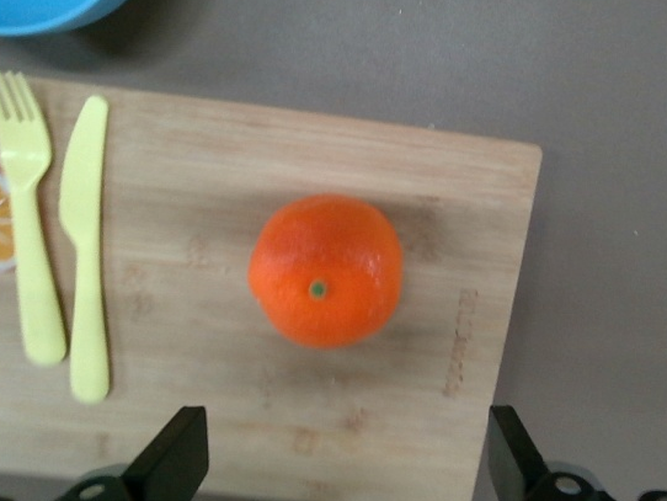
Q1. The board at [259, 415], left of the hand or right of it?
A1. left

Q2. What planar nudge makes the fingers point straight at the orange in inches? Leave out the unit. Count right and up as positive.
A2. -0.5, +1.7

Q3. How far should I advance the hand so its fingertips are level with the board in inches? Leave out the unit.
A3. 4.6

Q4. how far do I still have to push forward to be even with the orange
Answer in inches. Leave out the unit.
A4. 1.8

